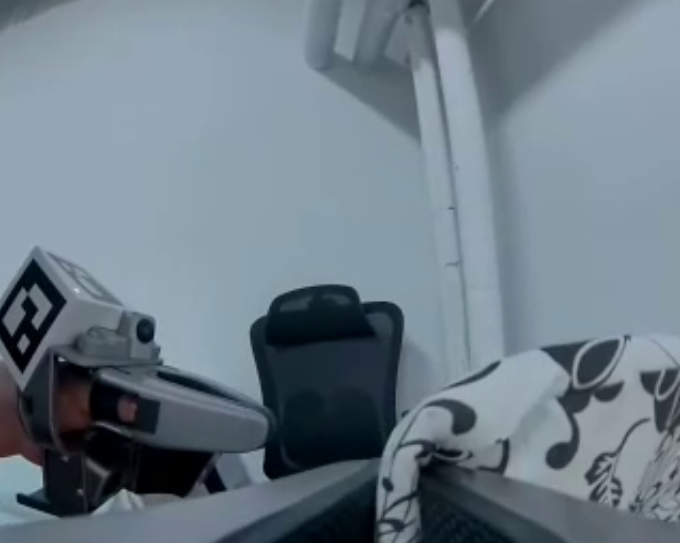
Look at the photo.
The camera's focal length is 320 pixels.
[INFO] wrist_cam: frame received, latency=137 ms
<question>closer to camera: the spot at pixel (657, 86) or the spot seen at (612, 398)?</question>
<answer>the spot seen at (612, 398)</answer>
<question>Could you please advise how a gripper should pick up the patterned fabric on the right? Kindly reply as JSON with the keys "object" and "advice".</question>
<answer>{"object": "patterned fabric", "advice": "Pinch a fold or edge gently between the jaws, then lift slowly so it doesn't snag or slip."}</answer>
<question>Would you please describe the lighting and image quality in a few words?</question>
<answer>Dim, cool-toned and slightly soft.</answer>
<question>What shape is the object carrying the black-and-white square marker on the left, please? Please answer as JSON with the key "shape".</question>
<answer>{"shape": "cube"}</answer>
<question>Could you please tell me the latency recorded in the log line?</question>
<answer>The recorded latency is 137 ms.</answer>
